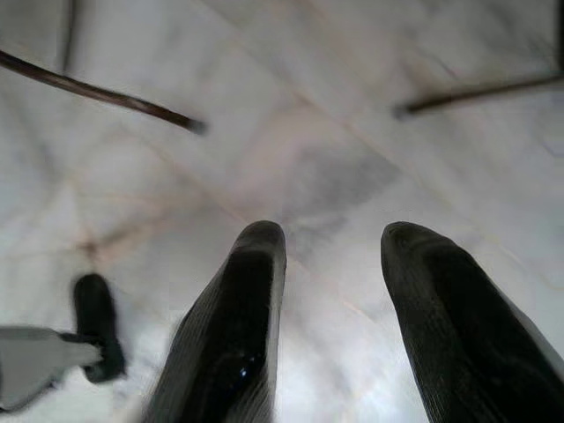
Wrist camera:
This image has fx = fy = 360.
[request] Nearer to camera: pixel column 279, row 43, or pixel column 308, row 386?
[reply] pixel column 308, row 386
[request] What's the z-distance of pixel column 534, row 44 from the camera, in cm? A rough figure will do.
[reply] 84
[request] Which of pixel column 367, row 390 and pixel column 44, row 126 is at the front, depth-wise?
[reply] pixel column 367, row 390
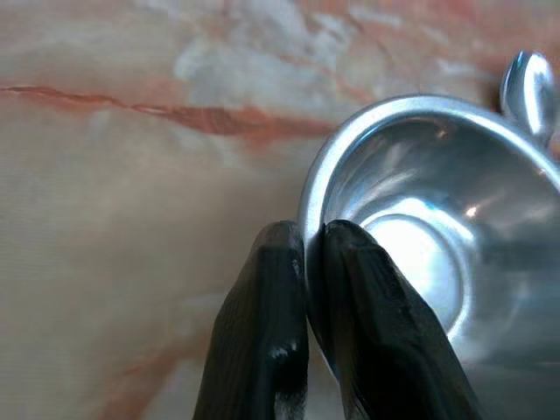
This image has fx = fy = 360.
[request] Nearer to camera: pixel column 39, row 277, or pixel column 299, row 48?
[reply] pixel column 39, row 277
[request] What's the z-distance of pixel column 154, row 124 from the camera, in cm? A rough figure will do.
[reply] 16
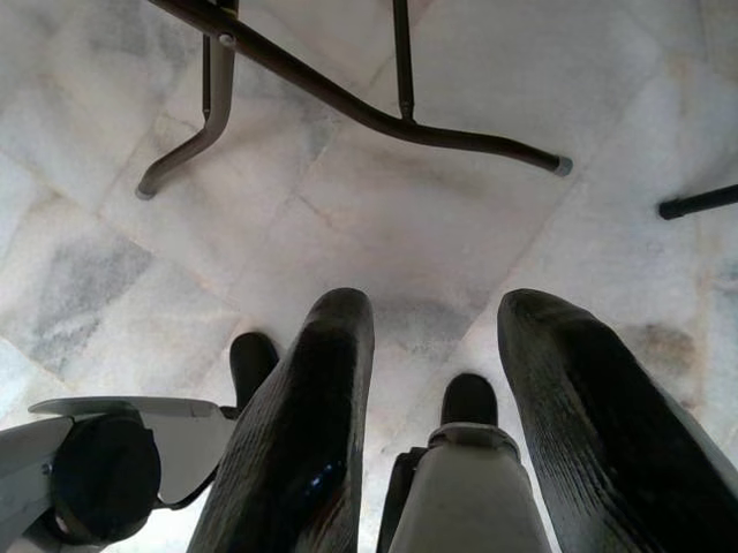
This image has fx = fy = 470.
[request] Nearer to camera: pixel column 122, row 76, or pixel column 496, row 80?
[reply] pixel column 496, row 80
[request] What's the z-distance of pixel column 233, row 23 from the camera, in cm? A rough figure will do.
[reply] 37
